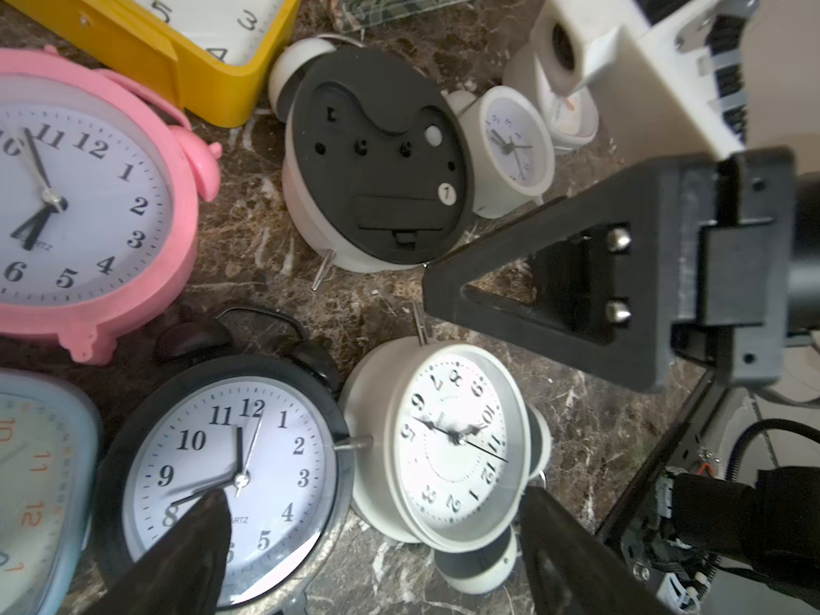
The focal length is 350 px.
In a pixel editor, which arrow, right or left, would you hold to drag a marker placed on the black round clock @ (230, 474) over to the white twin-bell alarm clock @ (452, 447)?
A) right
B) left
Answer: A
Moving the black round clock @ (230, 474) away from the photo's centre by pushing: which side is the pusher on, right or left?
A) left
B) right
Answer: B
